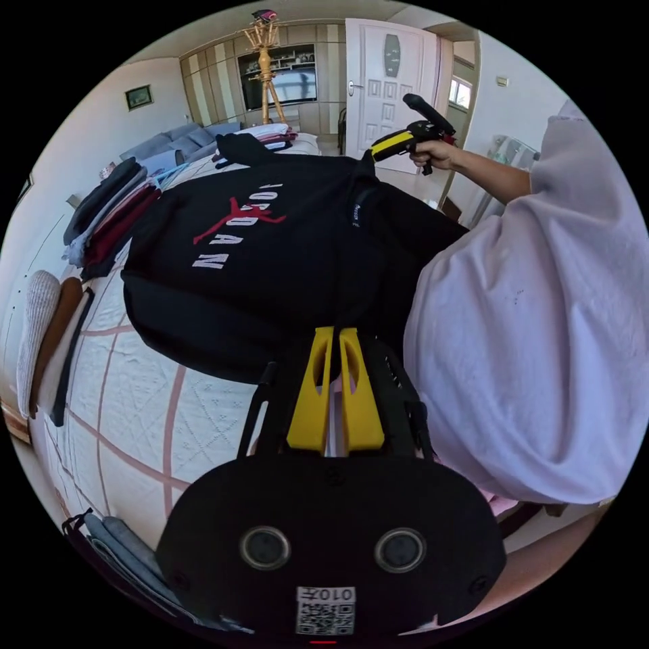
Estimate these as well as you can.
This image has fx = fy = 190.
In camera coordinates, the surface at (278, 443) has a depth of 6 centimetres.
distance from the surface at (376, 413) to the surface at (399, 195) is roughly 52 centimetres
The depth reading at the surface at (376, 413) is 7 centimetres.
